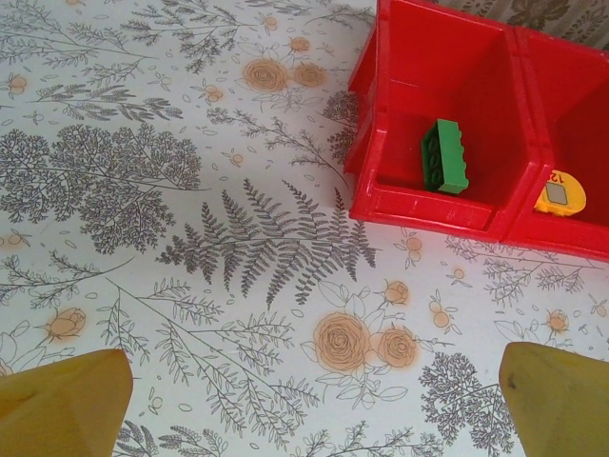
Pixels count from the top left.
Guess how far the floral tablecloth seen at (238, 238) is from the lens. 10.6 inches
Guess how far pixel (88, 327) is from the lens. 9.0 inches
Guess how far pixel (576, 188) is from the lens. 12.3 inches
Guess how far pixel (544, 276) is from the lens. 12.3 inches
Guess how far pixel (190, 343) is from the lens. 9.3 inches
Guess how far pixel (527, 137) is from the lens. 10.2 inches
How far apart are pixel (93, 288) and pixel (544, 276) in real space, point to point? 13.7 inches
What's the camera's distance to pixel (351, 379)? 9.8 inches
